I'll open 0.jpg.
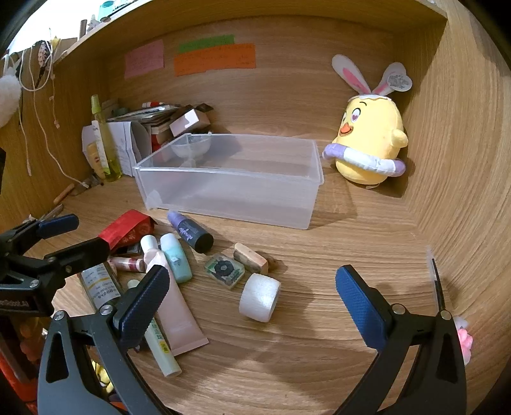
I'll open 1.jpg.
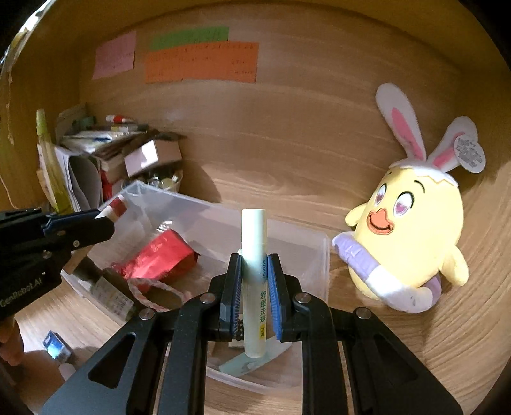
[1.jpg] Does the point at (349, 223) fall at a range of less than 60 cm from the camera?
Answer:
Yep.
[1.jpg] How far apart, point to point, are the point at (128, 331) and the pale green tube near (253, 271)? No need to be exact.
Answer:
Around 8 cm.
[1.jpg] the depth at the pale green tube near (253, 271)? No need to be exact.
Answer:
The camera is 11 cm from the pale green tube near (253, 271).
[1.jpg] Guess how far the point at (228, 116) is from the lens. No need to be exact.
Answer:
Approximately 27 cm.
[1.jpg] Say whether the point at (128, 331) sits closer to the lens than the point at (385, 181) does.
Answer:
Yep.
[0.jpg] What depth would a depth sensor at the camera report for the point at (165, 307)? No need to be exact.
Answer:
About 16 cm from the camera.
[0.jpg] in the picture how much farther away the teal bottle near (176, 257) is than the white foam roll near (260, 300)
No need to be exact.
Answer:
6 cm.
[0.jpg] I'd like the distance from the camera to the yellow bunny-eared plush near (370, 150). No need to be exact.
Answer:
Approximately 26 cm.
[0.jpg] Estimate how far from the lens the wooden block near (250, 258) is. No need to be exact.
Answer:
About 19 cm from the camera.
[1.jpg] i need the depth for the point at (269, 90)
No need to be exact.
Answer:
About 24 cm.
